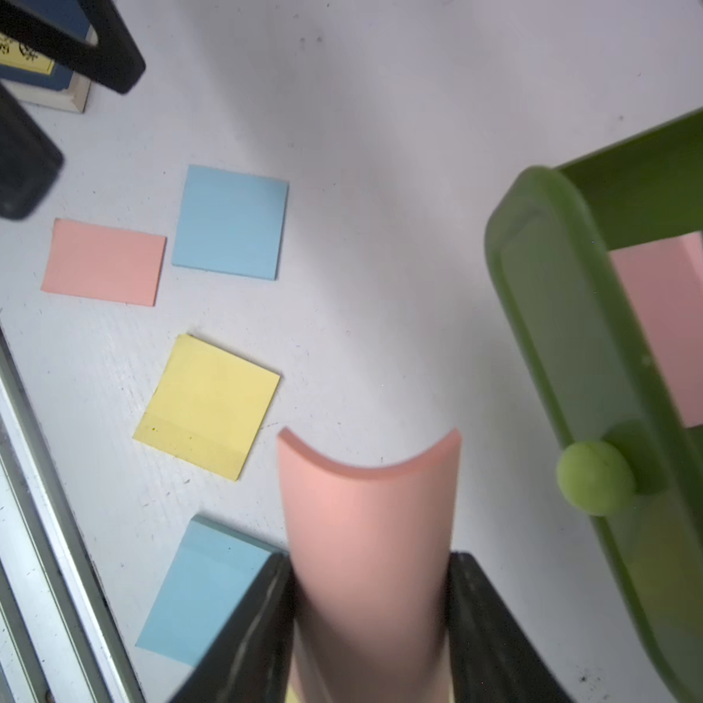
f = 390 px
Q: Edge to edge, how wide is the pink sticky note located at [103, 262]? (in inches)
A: 2.0 inches
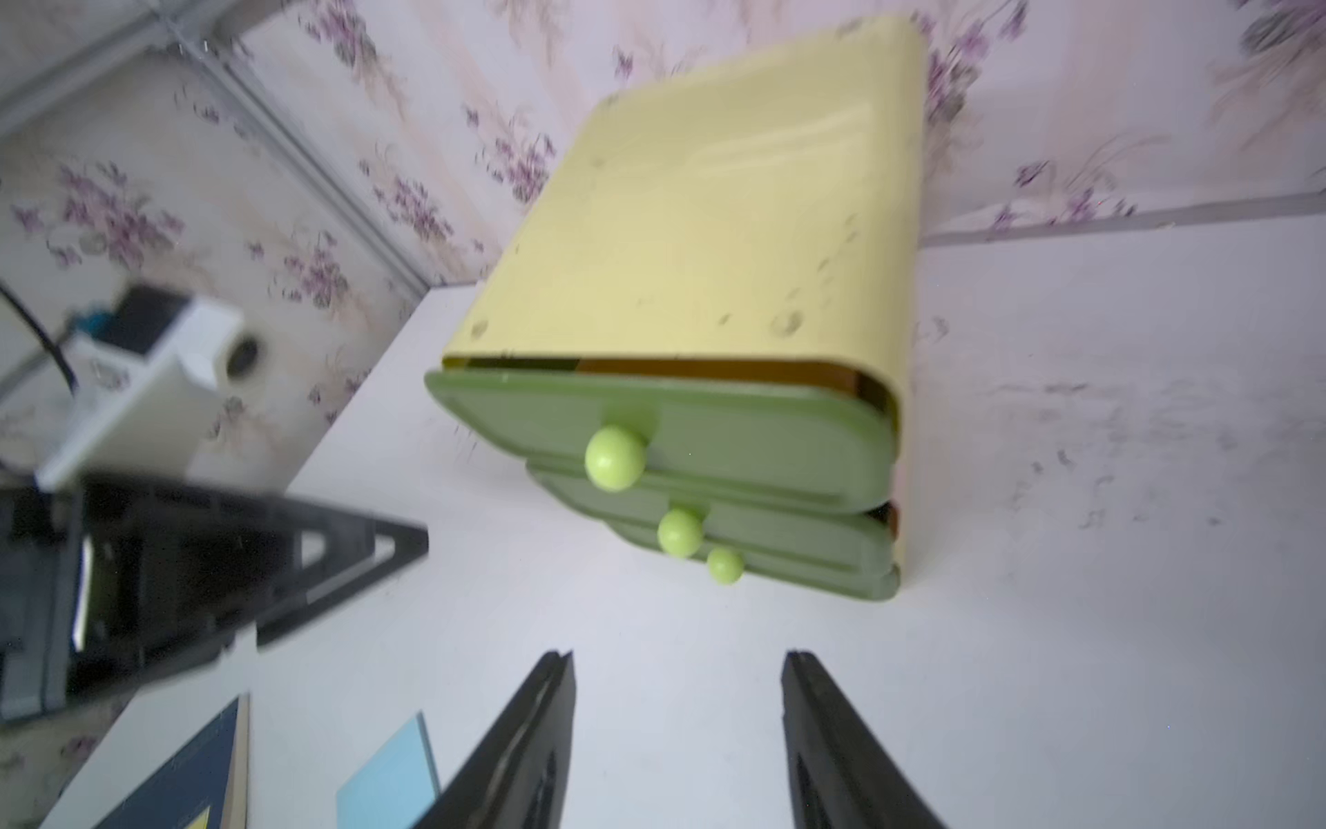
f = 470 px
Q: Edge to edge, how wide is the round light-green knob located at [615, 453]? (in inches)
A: 0.9 inches
